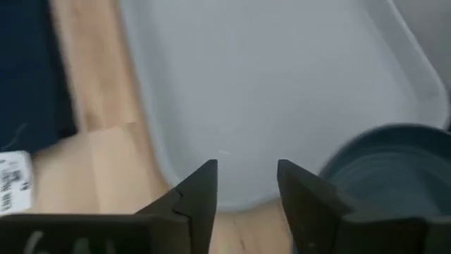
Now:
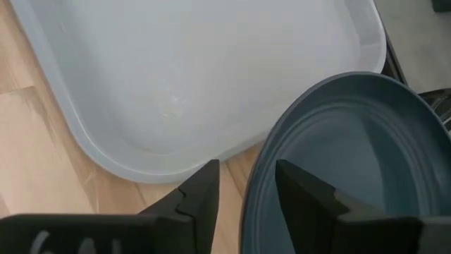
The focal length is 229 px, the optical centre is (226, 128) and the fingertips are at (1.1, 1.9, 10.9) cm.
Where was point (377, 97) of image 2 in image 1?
[431, 147]
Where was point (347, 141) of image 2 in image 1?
[400, 188]
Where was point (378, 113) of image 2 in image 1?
[432, 163]
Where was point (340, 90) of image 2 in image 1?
[390, 139]
